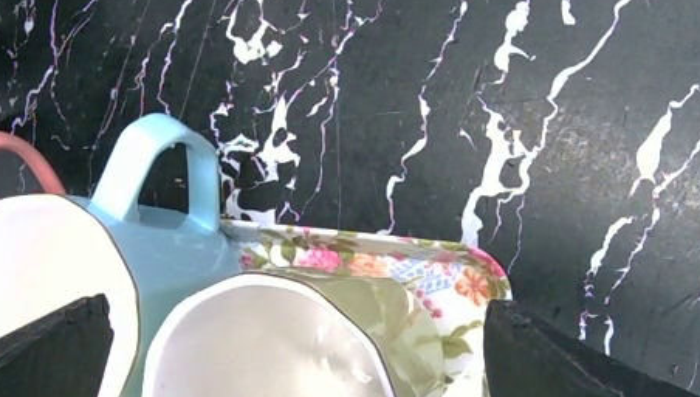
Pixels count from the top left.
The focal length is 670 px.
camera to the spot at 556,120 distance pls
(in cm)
27.8

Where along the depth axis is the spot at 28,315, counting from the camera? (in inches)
8.6

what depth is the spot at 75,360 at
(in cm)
12.4

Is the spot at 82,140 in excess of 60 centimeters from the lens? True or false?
False.

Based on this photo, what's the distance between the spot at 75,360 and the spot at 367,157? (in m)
0.194

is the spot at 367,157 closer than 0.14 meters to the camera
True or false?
False.

